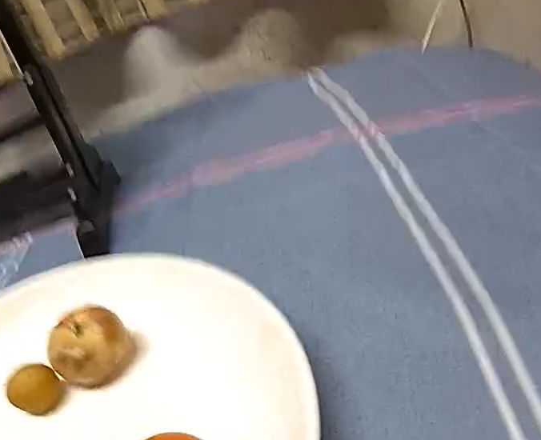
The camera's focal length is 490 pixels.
Q1. the surface at <155, 75> further than 62cm from cam
Return a boolean.
A1. true

Q2. If you measured straight from the surface at <390, 69> to the surface at <125, 266> with a ruler, what would you get?
A2. 34.9cm

Q3. What's the distance from my viewpoint to the surface at <125, 266>?
A3. 25.7cm

Q4. Is the surface at <236, 405> nearer to the camera than the surface at <390, 69>, or the other way round?
A4. the surface at <236, 405>

Q5. What depth would a depth sensor at the camera report for the surface at <192, 144>?
A5. 45.0cm

Q6. How far does the surface at <152, 278> lie from the point of view of this shot?
A6. 24.8cm

Q7. distance camera the surface at <278, 114>
A7. 44.7cm

